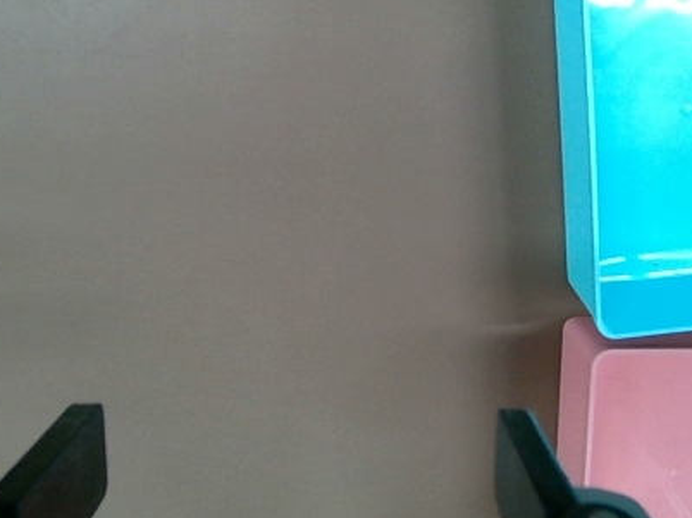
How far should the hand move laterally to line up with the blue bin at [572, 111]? right: 19.1 cm
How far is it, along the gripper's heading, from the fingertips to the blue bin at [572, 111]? 37.4 cm
